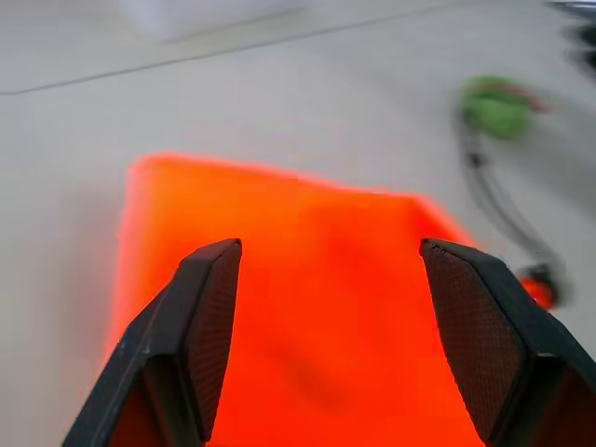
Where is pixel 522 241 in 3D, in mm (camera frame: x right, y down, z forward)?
(140, 11, 225)

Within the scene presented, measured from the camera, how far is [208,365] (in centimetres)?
7.0

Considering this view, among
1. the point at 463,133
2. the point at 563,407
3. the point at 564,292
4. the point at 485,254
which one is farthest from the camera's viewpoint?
the point at 463,133

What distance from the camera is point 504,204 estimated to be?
0.247 m

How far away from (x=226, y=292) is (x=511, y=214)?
22.5cm

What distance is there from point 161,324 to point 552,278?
0.225 metres

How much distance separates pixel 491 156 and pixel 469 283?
24.3cm

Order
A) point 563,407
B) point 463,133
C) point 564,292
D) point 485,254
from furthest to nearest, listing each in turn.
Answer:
point 463,133 → point 564,292 → point 485,254 → point 563,407

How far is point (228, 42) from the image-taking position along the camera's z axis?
11.80 inches

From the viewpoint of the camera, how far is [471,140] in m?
0.288

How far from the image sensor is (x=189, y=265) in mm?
77

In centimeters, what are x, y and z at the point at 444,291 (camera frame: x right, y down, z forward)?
(3.6, 1.6, 8.9)

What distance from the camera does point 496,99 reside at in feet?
1.078

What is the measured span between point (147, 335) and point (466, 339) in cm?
6.2

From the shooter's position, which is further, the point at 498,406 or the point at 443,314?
the point at 443,314

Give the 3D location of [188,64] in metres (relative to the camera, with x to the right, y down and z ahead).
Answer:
(-0.079, -0.116, 0.265)

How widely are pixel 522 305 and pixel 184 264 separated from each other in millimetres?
66

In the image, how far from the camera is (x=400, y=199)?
211 mm

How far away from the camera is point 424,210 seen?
211mm

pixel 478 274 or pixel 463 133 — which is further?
pixel 463 133

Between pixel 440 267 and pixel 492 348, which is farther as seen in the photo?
pixel 440 267

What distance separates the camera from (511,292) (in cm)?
6.9

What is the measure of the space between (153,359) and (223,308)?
0.92 inches
